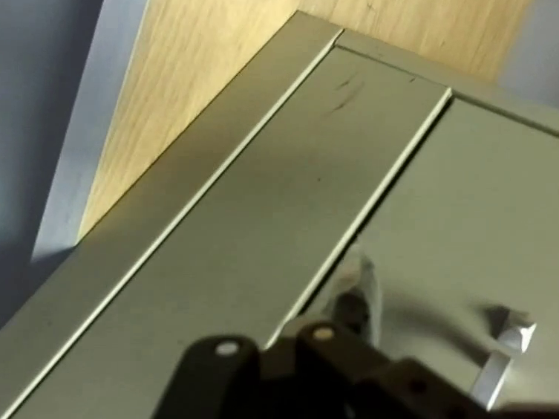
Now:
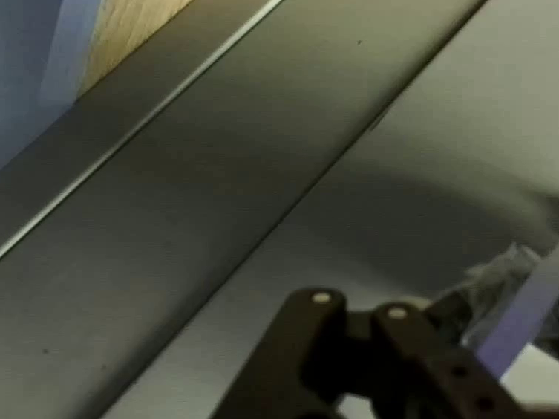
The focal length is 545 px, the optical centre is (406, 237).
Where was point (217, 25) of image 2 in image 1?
[196, 168]
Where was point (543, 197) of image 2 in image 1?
[473, 302]
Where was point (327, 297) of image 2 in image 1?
moved
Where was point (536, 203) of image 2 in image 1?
[469, 307]
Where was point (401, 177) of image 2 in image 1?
hidden
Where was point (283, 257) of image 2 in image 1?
hidden
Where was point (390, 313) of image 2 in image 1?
on the gripper
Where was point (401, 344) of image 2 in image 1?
on the gripper
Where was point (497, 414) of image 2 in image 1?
on the gripper
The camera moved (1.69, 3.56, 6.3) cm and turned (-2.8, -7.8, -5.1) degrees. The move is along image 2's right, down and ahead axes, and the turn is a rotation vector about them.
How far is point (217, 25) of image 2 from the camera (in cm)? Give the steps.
Same point in image 1: (196, 168)
Lens distortion: small
Without the rotation = (196, 168) rotated by (2.8, 7.8, 5.1) degrees = (284, 129)
Disparity in y = 129 - 25 = 104 px
Pixels from centre = 129 - 237 = -108 px
Depth = (focal length * move down - pixels from centre * move ahead) / disparity = (545 * 3.56 - (-108) * 6.3) / 104 = (1940.2 - (-680.4)) / 104 = 2620.6 / 104 = 25.2 cm
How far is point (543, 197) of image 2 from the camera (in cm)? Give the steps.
Same point in image 1: (473, 302)
Lens distortion: small
Without the rotation = (473, 302) rotated by (2.8, 7.8, 5.1) degrees = (544, 286)
Disparity in y = 286 - 197 = 89 px
Pixels from centre = 286 - 237 = 49 px
Depth = (focal length * move down - pixels from centre * move ahead) / disparity = (545 * 3.56 - 49 * 6.3) / 89 = (1940.2 - 308.7) / 89 = 1631.5 / 89 = 18.3 cm
